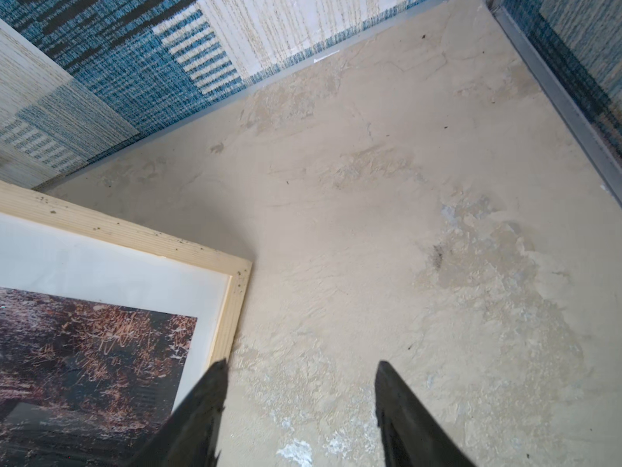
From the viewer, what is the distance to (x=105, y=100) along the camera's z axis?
1.294 feet

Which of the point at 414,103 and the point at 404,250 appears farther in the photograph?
the point at 414,103

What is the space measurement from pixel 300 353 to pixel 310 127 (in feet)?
0.825

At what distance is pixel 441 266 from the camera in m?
0.250

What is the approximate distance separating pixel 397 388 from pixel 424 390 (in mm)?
181

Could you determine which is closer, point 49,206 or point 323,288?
point 49,206

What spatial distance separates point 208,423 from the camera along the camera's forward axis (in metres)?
0.076

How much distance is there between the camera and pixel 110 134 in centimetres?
44.8

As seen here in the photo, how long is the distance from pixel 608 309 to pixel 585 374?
50 mm

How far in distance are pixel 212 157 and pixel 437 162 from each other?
292 millimetres

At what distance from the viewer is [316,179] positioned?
1.030 ft

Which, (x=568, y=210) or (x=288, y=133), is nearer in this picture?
(x=568, y=210)

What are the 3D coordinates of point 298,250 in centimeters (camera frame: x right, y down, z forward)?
(-1.5, 1.7, 29.5)

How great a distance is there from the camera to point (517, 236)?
24.0 cm

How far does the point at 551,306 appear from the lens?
220 mm

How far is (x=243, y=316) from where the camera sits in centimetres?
29.2

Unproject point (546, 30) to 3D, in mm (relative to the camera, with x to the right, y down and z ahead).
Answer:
(270, -218, 310)

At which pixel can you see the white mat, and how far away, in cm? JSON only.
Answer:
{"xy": [52, 259], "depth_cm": 19.6}
